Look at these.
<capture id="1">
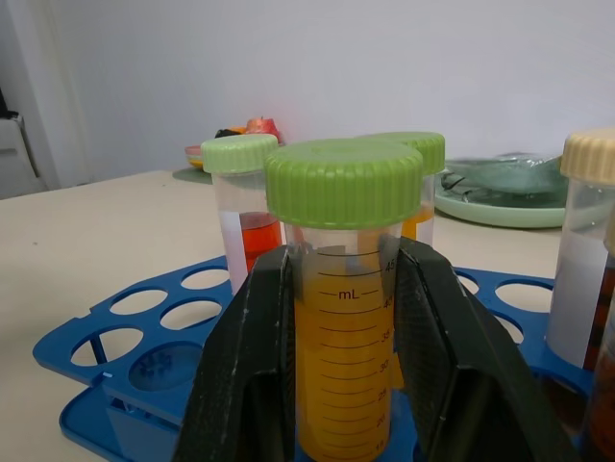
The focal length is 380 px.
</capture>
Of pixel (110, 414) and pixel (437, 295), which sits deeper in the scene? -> Pixel (110, 414).
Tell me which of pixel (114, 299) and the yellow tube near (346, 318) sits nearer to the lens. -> The yellow tube near (346, 318).
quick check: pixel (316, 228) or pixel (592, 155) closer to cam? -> Pixel (316, 228).
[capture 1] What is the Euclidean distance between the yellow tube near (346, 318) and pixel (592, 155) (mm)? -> ~93mm.
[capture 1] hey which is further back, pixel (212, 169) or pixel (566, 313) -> Pixel (212, 169).
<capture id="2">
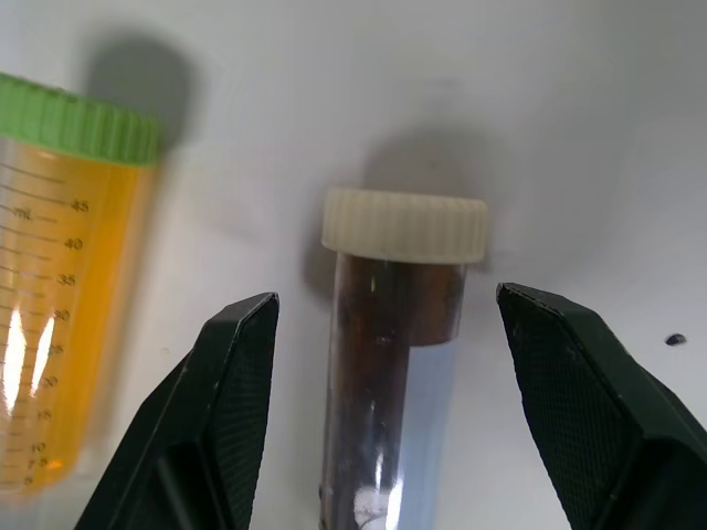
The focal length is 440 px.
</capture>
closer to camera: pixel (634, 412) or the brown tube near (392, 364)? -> Pixel (634, 412).
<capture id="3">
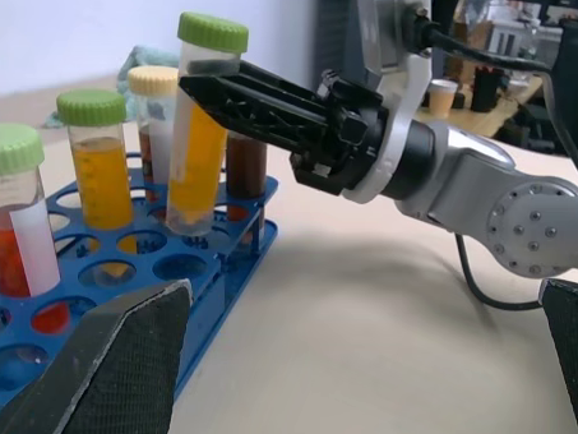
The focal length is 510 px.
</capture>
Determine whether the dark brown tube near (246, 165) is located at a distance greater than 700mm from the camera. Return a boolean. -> False
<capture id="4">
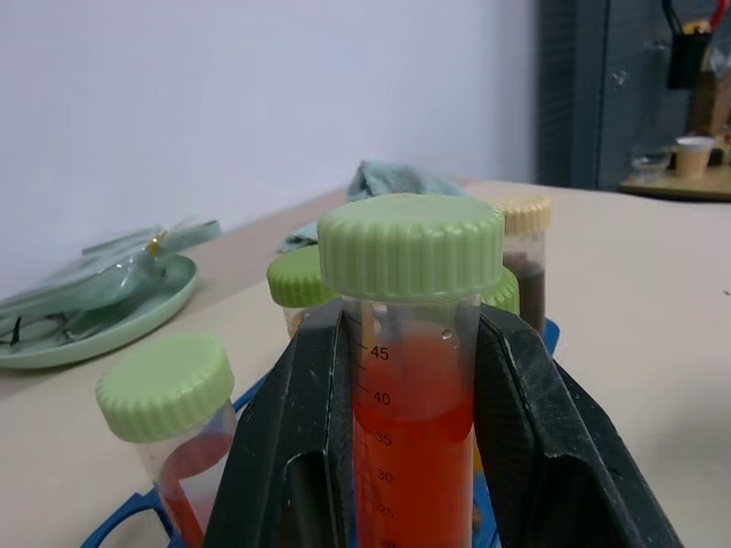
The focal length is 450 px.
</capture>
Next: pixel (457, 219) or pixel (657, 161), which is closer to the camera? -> Pixel (457, 219).
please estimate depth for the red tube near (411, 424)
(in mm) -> ~83mm.
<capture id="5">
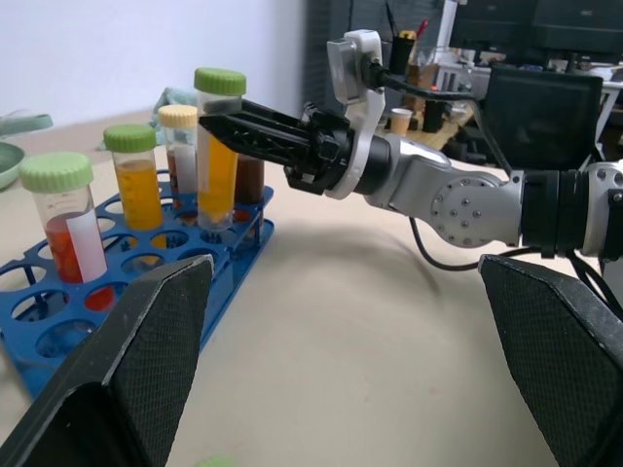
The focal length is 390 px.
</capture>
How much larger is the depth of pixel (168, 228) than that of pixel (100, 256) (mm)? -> ~60mm.
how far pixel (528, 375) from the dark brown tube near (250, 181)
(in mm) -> ~287mm.
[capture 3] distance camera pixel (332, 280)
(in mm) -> ~339mm.
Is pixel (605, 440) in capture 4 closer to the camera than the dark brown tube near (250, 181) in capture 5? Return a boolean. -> True
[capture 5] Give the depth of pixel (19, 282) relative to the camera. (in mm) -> ~279mm.
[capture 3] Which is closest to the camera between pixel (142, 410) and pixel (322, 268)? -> Pixel (142, 410).
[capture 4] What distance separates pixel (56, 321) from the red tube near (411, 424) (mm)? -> ~425mm.
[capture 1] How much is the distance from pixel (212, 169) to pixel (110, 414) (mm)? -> ~101mm.
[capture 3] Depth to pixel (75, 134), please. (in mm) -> ~276mm.
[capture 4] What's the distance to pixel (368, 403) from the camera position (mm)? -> ~86mm.
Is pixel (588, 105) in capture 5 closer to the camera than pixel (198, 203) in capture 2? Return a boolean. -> False
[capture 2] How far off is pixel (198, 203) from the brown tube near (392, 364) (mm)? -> ~65mm.
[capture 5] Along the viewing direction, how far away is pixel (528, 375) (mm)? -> ~79mm.
